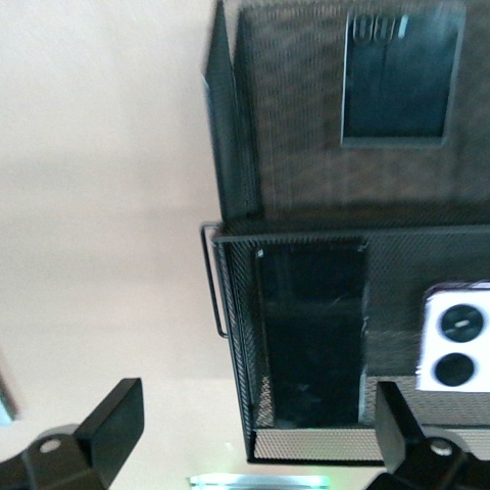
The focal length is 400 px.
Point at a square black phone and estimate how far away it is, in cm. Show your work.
Pixel: (401, 77)
Edge pixels: (344, 73), (454, 76)
Apparent size = √((454 - 344)² + (76 - 73)²) = 110 px
True size ≈ 7.2 cm
Distance from the camera = focal length × true size / apparent size = 400 × 7.2 / 110 = 26.2 cm
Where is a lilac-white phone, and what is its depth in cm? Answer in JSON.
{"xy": [486, 338], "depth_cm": 27.1}
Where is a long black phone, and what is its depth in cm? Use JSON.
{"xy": [312, 331], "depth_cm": 28.3}
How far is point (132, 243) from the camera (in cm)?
41.0
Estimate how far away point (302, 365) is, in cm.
29.8
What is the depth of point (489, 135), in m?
0.345
